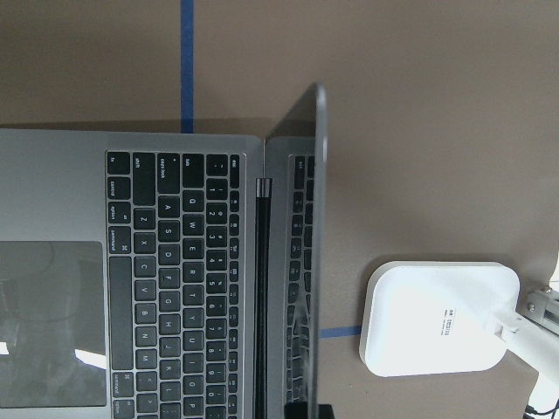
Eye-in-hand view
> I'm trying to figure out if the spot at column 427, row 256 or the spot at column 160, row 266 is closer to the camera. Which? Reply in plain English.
Of the spot at column 427, row 256 and the spot at column 160, row 266, the camera is closer to the spot at column 160, row 266.
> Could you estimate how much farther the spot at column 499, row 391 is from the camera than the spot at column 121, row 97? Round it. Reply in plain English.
The spot at column 499, row 391 is farther from the camera than the spot at column 121, row 97 by 6 in.
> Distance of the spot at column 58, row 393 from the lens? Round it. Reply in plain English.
Measured from the camera, the spot at column 58, row 393 is 13 in away.
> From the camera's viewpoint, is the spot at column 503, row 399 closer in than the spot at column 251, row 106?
no
